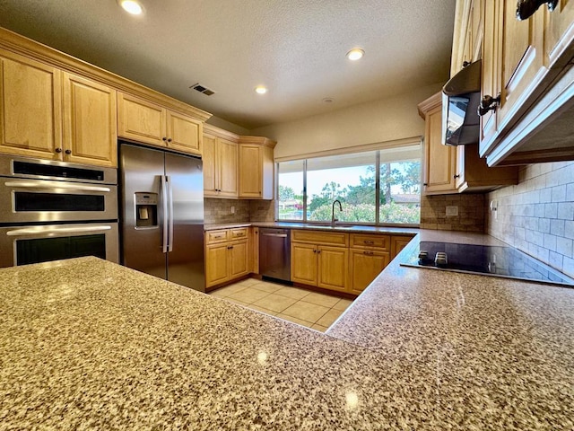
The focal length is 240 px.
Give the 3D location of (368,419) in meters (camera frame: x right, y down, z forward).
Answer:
(0.09, 0.23, 0.27)

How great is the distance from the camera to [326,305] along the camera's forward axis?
2.81 m

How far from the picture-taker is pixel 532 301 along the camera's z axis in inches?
27.7

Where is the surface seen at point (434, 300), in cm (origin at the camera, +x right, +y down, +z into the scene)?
(44, 25, 71)

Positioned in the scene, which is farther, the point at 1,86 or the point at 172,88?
the point at 172,88

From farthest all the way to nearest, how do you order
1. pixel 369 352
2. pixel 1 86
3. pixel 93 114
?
pixel 93 114 > pixel 1 86 > pixel 369 352

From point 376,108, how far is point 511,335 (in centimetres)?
328

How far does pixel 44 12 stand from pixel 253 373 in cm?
280

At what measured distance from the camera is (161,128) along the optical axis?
254 centimetres

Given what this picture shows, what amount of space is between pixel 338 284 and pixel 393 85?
2466 mm

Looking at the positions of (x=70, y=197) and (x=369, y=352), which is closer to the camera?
(x=369, y=352)

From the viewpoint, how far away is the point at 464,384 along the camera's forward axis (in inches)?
13.9

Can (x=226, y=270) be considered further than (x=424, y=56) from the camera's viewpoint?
Yes

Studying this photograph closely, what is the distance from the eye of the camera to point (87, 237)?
1.96 m

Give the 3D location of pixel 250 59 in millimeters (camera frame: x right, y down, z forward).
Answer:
(-352, -1510, 2344)

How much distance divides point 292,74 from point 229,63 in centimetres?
66

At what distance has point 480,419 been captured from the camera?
0.93ft

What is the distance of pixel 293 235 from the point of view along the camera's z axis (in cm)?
336

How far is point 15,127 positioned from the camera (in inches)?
65.5

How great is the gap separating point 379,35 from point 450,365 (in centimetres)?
242

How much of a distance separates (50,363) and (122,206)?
6.95 ft

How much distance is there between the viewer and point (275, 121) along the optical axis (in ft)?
13.3

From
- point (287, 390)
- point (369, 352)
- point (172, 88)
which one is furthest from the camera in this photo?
point (172, 88)
